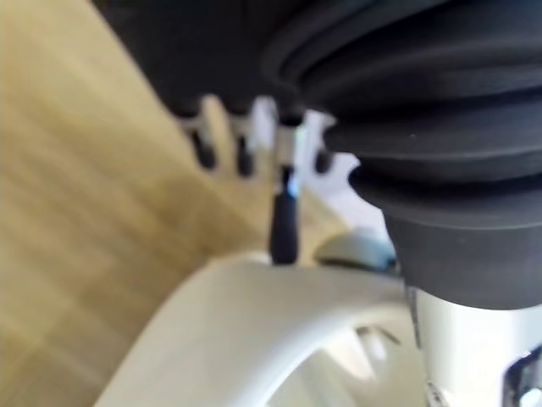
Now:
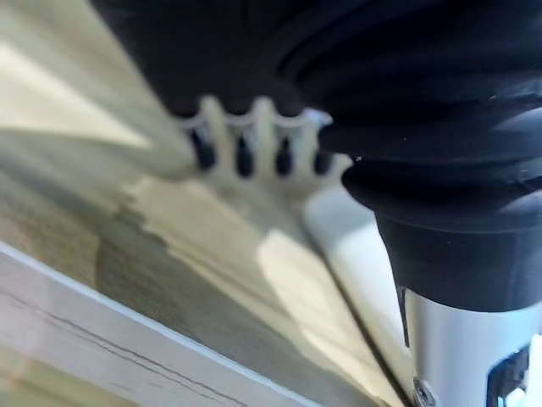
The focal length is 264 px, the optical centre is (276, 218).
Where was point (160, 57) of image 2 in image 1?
on the gripper
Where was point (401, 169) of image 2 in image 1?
on the gripper
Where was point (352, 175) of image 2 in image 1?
on the gripper
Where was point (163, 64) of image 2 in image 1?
on the gripper
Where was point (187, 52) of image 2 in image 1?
on the gripper
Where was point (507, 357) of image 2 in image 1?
on the gripper
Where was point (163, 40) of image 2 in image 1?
on the gripper
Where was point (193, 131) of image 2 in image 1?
on the gripper
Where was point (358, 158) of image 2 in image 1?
on the gripper
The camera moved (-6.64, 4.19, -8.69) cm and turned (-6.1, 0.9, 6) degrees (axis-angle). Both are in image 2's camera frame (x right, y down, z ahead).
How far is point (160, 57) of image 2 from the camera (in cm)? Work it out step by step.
Same point in image 1: it moves with the camera, so can't triangulate
Depth ≈ 7.7 cm
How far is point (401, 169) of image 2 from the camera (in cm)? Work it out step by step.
Same point in image 1: it moves with the camera, so can't triangulate
Depth ≈ 6.8 cm
